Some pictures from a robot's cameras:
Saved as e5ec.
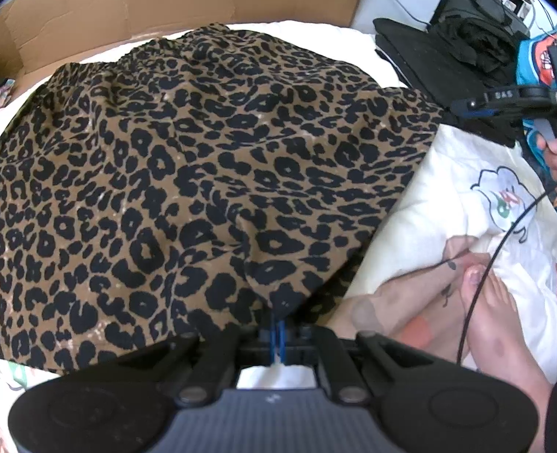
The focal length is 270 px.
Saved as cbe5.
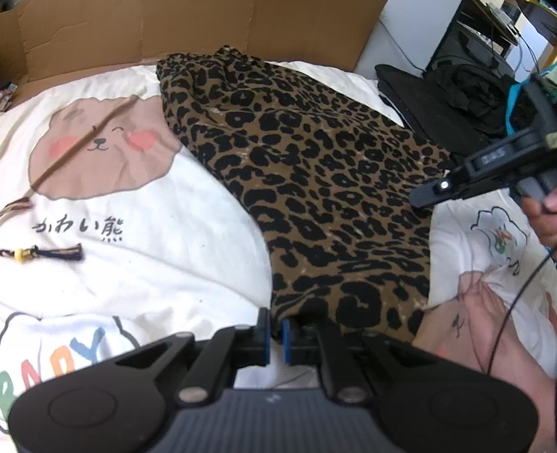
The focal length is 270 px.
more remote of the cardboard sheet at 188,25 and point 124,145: The cardboard sheet at 188,25
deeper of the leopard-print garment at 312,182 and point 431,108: Point 431,108
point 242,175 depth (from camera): 9 in
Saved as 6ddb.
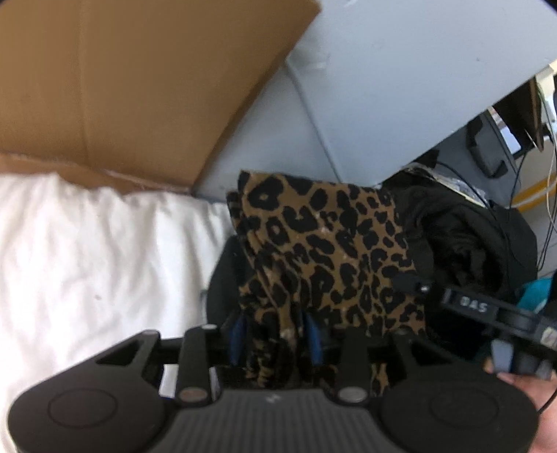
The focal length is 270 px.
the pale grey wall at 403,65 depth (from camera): 7 in
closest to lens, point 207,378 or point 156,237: Point 207,378
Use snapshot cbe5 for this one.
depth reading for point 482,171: 7 in
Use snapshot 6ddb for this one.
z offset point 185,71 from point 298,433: 4 in
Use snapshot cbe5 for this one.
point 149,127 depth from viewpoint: 11 in
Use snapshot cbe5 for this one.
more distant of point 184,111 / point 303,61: Point 303,61
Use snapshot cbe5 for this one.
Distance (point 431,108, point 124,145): 20 in
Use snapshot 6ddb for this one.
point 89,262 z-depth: 7 in
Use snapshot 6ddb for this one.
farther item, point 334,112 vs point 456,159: Point 456,159
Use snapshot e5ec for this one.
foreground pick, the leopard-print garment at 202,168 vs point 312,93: The leopard-print garment at 202,168
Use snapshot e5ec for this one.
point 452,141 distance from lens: 12 in
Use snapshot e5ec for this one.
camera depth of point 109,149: 9 in
